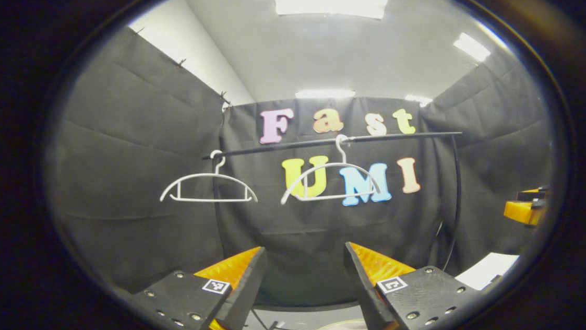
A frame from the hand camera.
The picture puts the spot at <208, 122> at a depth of 1199 mm.
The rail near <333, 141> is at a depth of 493 mm.
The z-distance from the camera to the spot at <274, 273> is 950 mm.
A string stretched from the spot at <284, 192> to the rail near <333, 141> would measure 706 mm.
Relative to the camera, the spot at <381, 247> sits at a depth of 871 mm.
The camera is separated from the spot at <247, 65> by 2151 mm.
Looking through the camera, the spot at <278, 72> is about 2334 mm away.
